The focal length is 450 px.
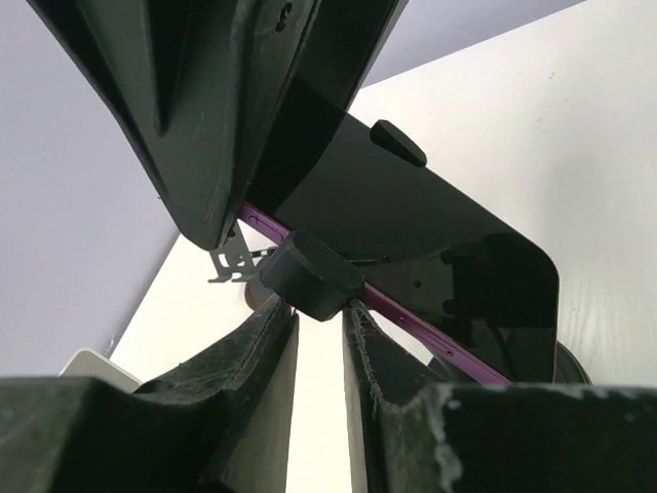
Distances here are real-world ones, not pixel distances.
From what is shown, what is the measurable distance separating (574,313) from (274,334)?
0.267m

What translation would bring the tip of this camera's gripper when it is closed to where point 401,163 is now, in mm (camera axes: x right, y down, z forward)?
(30, -48, 14)

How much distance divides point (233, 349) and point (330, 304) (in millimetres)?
37

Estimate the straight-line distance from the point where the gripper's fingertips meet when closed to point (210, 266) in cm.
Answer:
49.8

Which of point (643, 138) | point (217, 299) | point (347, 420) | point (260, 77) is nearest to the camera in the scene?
point (347, 420)

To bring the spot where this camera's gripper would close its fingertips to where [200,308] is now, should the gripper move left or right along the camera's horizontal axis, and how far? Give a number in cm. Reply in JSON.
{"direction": "left", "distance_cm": 16.1}

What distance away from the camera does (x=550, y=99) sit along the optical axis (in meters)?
0.437

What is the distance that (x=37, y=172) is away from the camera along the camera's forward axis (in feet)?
1.959

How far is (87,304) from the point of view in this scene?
24.85 inches

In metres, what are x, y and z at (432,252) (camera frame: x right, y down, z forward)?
(0.034, 0.002, 0.146)

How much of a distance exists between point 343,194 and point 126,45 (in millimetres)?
71

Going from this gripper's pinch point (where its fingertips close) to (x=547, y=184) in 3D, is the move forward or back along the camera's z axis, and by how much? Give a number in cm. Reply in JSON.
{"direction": "forward", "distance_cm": 22.9}

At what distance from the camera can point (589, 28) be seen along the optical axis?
468 millimetres

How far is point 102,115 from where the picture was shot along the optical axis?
674mm

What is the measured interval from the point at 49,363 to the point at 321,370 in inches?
25.10

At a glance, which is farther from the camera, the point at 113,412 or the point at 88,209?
the point at 88,209

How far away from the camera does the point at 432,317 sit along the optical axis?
0.443ft

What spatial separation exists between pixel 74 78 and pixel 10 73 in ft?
0.264

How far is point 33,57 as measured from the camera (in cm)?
60.6

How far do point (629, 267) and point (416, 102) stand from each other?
35.4 cm

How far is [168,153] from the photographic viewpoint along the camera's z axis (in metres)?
0.113

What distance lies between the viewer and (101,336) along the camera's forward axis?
0.642m

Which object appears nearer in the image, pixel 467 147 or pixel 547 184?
pixel 547 184

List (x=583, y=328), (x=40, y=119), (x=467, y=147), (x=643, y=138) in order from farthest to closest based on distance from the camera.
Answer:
(x=40, y=119) → (x=467, y=147) → (x=643, y=138) → (x=583, y=328)

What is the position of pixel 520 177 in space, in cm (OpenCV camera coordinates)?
(17.4, -6.2, 40.0)

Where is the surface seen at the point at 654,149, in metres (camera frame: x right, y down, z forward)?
(0.252, -0.075, 0.340)
